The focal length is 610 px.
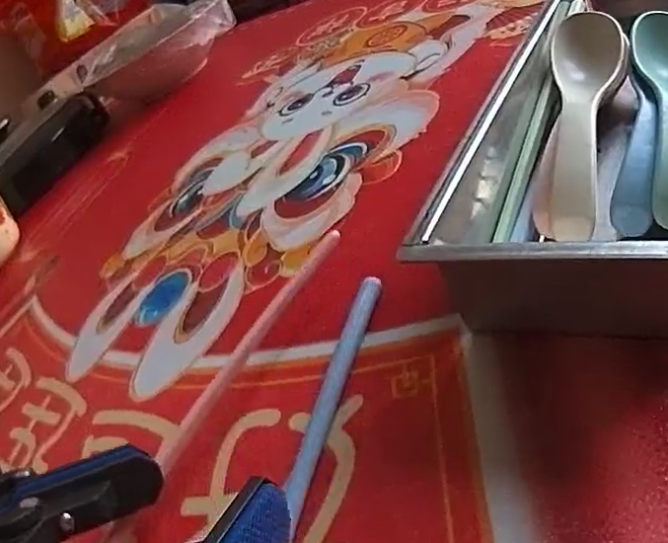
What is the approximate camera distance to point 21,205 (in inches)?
25.67

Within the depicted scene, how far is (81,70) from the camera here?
83.7 centimetres

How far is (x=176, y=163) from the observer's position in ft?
1.577

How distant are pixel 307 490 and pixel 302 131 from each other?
267 mm

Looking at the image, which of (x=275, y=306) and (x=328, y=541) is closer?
(x=328, y=541)

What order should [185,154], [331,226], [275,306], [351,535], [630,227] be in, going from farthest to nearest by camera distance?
[185,154], [331,226], [275,306], [630,227], [351,535]

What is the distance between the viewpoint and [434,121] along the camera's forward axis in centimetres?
32.7

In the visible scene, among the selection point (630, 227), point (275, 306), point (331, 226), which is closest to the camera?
point (630, 227)

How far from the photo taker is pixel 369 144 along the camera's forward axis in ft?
1.116

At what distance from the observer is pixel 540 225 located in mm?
212

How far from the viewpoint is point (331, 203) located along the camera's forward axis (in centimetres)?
30.9

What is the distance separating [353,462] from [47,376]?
9.11 inches

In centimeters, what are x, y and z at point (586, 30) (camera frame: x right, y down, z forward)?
(11.7, -12.2, 26.6)

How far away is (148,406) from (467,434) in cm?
15.2

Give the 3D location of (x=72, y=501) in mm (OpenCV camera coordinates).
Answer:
(-89, 69, 175)

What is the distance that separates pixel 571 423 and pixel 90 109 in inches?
28.60

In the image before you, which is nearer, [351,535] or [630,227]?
[351,535]

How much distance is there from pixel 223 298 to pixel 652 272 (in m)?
0.201

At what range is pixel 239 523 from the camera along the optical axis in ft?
0.326

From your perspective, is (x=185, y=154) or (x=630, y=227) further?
(x=185, y=154)

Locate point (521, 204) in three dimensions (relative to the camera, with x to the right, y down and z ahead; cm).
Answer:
(7.1, -2.6, 22.4)

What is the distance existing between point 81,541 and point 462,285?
0.601 feet

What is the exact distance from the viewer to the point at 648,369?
0.511ft
